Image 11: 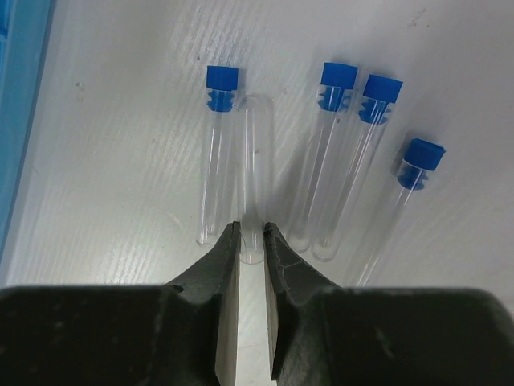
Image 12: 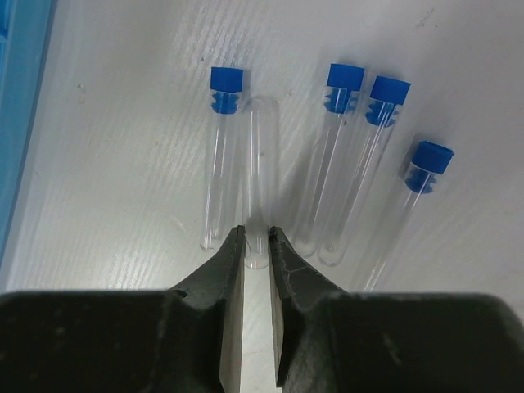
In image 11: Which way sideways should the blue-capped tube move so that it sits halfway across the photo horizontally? Left
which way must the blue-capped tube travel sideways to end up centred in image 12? Left
